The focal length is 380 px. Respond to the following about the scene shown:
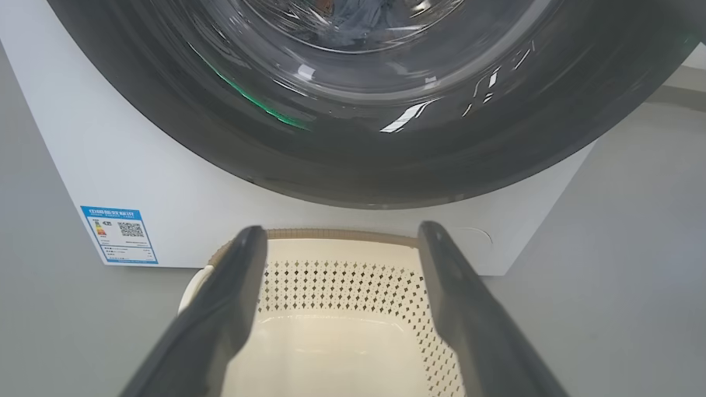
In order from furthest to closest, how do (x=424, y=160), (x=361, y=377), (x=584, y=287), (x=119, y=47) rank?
(x=584, y=287)
(x=361, y=377)
(x=424, y=160)
(x=119, y=47)

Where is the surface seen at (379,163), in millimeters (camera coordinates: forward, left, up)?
(354, -25, 33)

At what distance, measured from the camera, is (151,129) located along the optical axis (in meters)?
0.36

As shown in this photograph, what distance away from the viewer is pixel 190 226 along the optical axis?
1.514ft

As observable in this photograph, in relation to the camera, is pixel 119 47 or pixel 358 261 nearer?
pixel 119 47

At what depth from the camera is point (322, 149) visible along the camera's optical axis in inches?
13.69

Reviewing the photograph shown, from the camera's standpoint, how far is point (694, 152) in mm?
1011

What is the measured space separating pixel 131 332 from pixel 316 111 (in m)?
0.36

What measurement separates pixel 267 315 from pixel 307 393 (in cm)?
10.5

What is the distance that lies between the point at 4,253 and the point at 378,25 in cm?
59.1

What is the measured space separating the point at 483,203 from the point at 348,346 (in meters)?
0.24

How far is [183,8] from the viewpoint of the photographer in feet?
0.92

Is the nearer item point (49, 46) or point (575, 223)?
point (49, 46)

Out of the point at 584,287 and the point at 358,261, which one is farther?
the point at 584,287

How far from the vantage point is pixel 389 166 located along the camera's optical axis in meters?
0.36

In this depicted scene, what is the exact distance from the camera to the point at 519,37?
307 millimetres

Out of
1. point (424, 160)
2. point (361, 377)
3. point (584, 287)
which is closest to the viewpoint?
point (424, 160)

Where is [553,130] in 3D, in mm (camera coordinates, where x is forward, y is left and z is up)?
(329, -177, 60)

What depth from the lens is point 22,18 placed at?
0.28 meters

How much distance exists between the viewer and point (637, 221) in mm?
757

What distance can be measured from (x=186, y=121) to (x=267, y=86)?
75 millimetres

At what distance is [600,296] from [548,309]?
0.11 m

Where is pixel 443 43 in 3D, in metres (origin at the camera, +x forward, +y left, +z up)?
(0.358, -0.088, 0.151)
